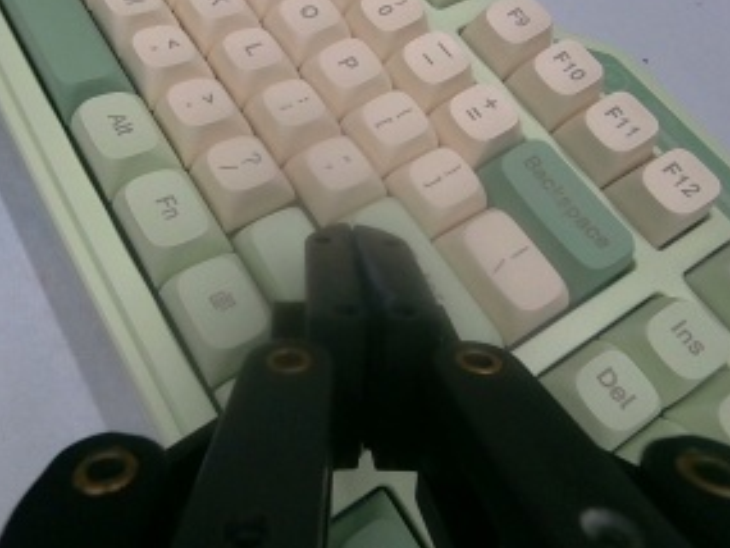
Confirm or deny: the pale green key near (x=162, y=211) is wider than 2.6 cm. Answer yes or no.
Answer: No.
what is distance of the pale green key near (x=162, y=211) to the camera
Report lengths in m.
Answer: Maybe 0.113 m.
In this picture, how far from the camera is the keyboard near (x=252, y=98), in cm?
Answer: Estimated at 13.1 cm.
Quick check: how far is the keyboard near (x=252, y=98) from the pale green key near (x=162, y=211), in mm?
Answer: They're about 37 mm apart.
